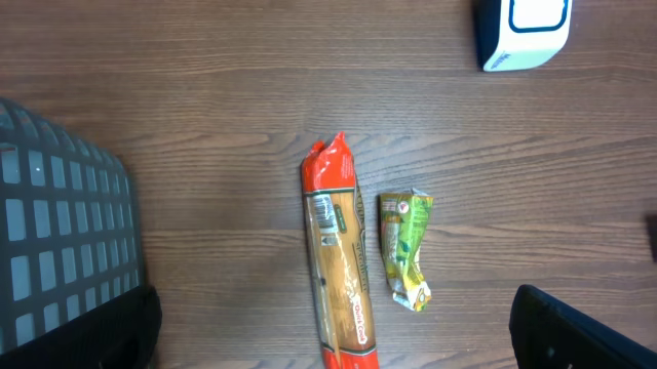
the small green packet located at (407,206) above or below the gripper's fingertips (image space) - above
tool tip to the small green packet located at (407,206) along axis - 26 centimeters
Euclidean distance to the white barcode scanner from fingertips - 44 centimeters
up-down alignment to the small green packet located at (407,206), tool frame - 12 centimeters down
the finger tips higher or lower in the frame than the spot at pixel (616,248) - lower
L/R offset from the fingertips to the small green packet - 9 centimeters right
